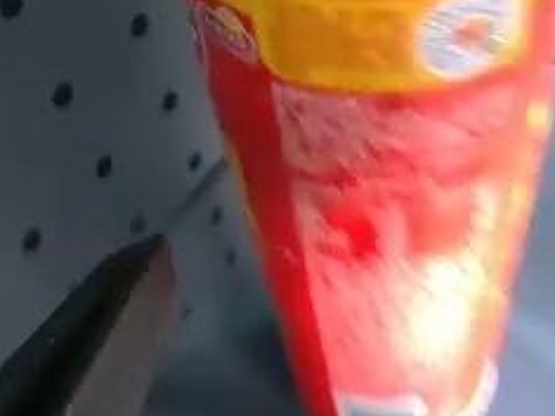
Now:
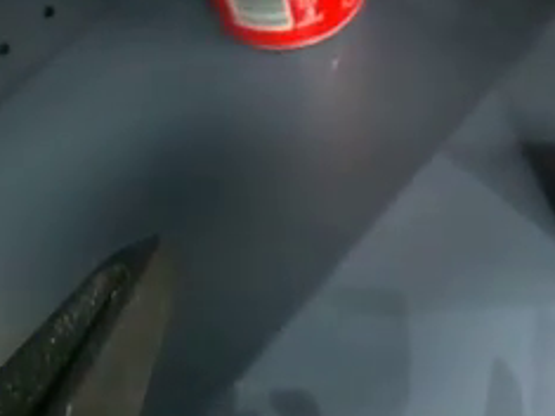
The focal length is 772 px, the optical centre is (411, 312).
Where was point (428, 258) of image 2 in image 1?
out of view
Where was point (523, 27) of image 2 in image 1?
out of view
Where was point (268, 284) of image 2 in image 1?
out of view
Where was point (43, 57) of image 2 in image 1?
out of view
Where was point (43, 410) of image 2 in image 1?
on the gripper
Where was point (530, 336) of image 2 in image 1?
out of view
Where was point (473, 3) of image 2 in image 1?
out of view
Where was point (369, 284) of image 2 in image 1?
out of view
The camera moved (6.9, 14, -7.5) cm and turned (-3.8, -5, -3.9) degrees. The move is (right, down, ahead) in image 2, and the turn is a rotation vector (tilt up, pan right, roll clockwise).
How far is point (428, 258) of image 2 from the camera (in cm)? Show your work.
In image 1: out of view, so can't triangulate
Estimated depth ≈ 27.6 cm
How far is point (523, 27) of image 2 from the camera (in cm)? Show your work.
In image 1: out of view, so can't triangulate
Estimated depth ≈ 32.1 cm
